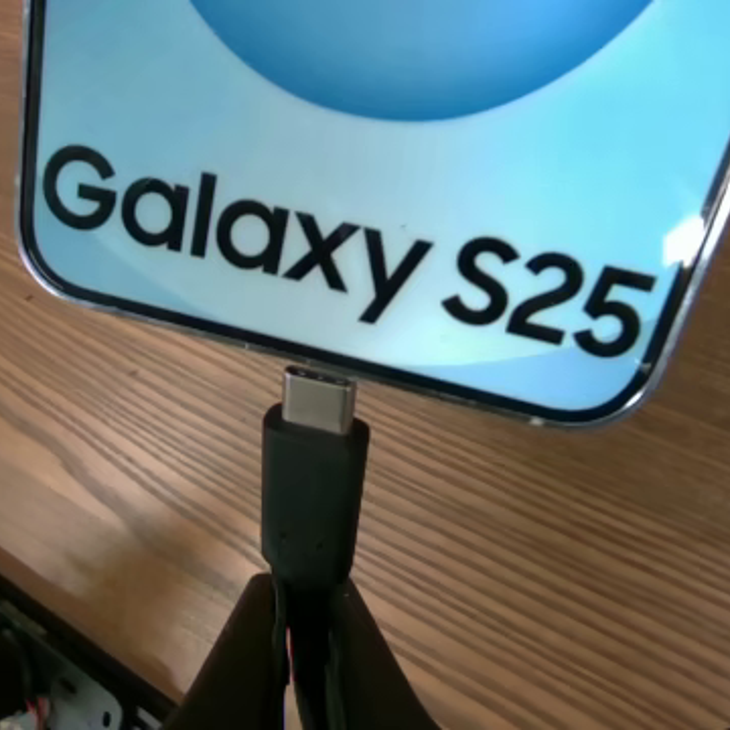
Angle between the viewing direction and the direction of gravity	22 degrees
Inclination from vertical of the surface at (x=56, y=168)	74 degrees
